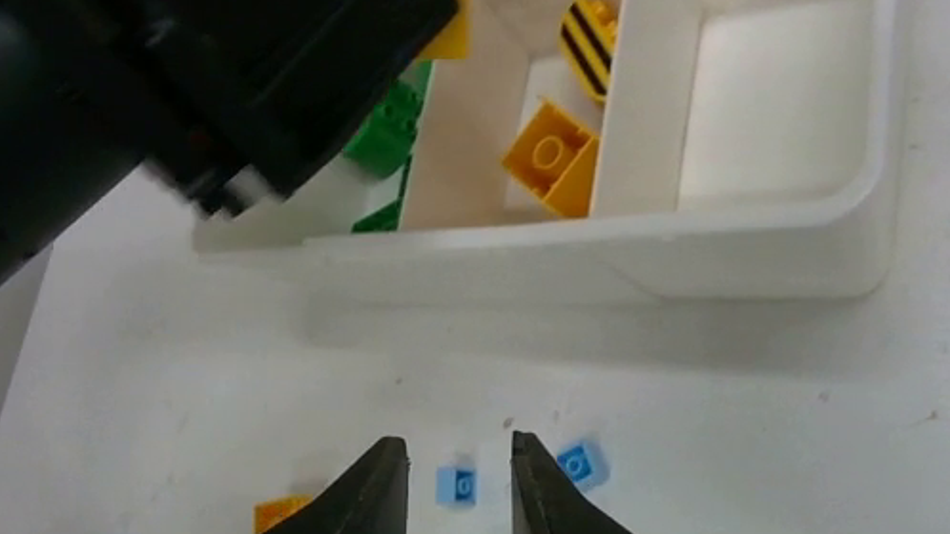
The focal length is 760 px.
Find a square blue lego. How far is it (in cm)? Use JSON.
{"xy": [584, 464], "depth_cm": 29.1}
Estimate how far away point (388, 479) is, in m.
0.122
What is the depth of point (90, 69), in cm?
15.8
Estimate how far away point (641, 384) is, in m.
0.293
